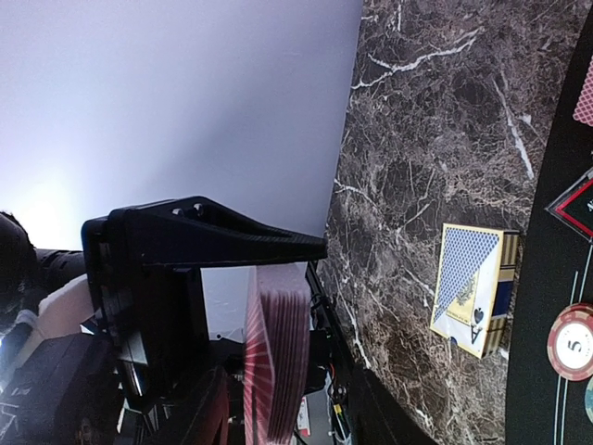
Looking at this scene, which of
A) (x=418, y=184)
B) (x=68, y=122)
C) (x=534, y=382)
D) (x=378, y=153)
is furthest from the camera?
(x=68, y=122)

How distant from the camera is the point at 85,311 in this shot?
11.6 cm

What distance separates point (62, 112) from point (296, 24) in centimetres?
43.8

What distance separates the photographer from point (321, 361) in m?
0.469

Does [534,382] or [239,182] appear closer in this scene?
[534,382]

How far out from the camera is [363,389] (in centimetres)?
8.0

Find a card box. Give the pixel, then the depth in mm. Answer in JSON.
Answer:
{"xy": [473, 287], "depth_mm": 196}

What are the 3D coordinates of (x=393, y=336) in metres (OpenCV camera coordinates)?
(0.120, 0.128, 0.331)

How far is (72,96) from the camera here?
437 mm

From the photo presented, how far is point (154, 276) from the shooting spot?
5.12 inches

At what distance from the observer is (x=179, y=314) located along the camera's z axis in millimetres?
154

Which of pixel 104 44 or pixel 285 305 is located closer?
pixel 285 305

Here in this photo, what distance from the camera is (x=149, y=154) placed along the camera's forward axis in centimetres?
50.8

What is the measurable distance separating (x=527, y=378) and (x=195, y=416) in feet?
0.677

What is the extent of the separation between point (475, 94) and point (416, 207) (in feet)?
0.427

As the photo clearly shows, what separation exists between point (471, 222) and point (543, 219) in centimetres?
7.4

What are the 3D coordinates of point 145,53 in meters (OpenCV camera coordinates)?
(-0.235, -0.280, 0.438)

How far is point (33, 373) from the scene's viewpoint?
63mm
